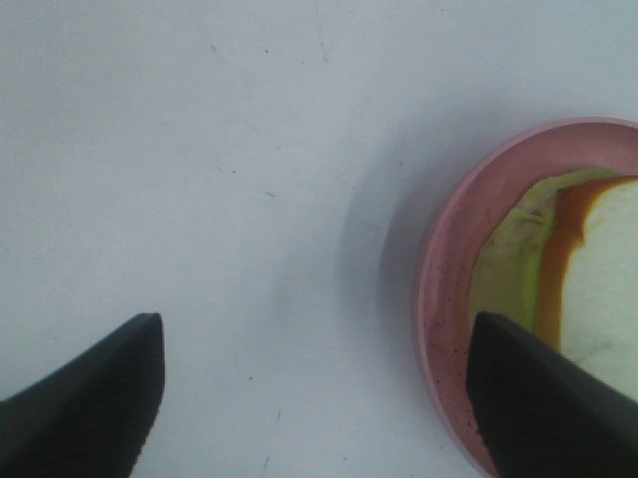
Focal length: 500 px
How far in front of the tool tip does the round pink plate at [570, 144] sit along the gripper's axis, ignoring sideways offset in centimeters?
16.6
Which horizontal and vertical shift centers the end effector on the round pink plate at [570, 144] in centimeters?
14.1 right, then 1.3 up
